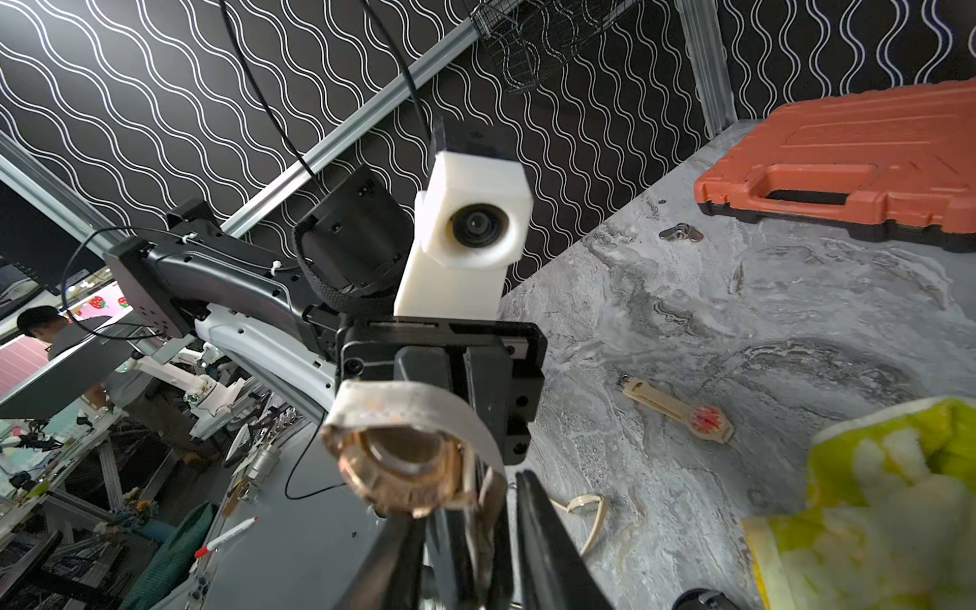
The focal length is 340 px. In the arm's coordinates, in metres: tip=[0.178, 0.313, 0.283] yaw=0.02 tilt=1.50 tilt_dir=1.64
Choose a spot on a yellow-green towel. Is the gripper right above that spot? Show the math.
Yellow-green towel: pixel (859, 555)
Spot straight below the gripper: (475, 493)
Gap right in the image ≈ 0.129 m
Gap up in the image ≈ 0.051 m (measured parallel to the ground, though from here the point appears below the landing spot)
Image right, in the arm's axes = (cos(yaw), sin(yaw)) = (cos(0.02), sin(0.02)) = (1.000, 0.020)
Image up, in the arm's axes = (-sin(yaw), cos(yaw)) = (-0.020, 1.000)
Move = gap right · image right + gap up · image up = 0.129 · (1.000, 0.020) + 0.051 · (-0.020, 1.000) = (0.128, 0.054) m
Goal = tip + move = (0.178, 0.313) + (0.128, 0.054) = (0.306, 0.367) m
Distance to move = √(0.128² + 0.054²) = 0.139 m
Lined up (within 0.02 m)? 0.139 ≥ 0.02, so no
